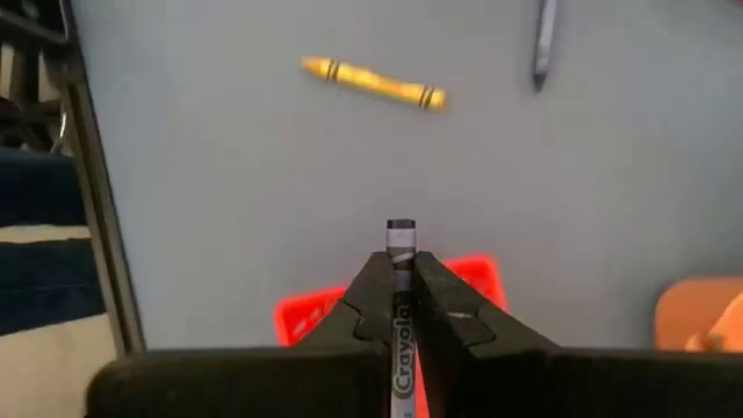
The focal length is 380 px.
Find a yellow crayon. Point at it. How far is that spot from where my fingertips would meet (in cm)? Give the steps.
Where the fingertips would meet: at (408, 274), depth ~ 10.9 cm
Yellow crayon: at (426, 96), depth ~ 23.1 cm
Forward = object depth - fingertip depth = 23.1 - 10.9 = 12.2 cm
Right of the fingertips ~ 2.3 cm
Down from the fingertips ~ -8.8 cm
Distance = sqrt(forward**2 + right**2 + down**2) = sqrt(12.2**2 + 2.3**2 + (-8.8)**2) = 15.2 cm
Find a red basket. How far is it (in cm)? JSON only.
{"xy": [303, 309], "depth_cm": 19.0}
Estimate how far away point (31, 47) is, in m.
0.235
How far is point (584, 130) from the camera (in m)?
0.232
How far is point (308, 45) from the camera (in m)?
0.243
